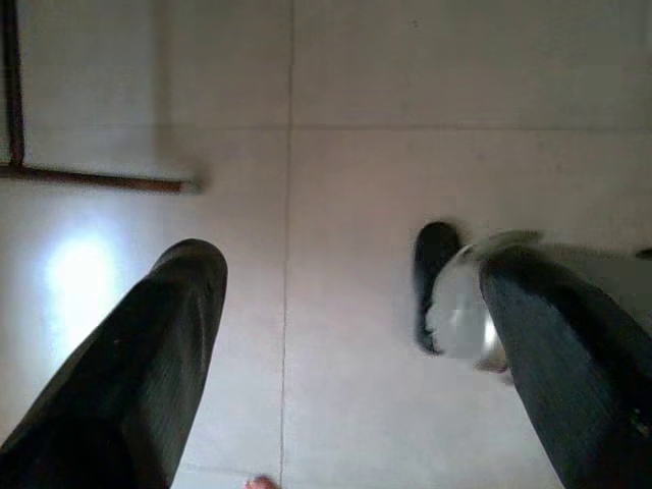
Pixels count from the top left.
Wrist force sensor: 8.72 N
### Find the distance between the floor at pixel (357,103) and the camera. In centimeters, please. A rough figure will do. Digits only.
62

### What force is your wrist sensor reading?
My wrist force sensor reads 8.72 N.

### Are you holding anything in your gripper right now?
No, I can't see anything held between my gripper's fingers.

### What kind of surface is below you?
It is a pale tiled floor with thin lines between the tiles.

### Pixel (540,430) or pixel (280,450), farther from camera?
pixel (280,450)

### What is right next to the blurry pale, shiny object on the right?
A dark, elongated object that looks like a shoe or slipper is right next to it.

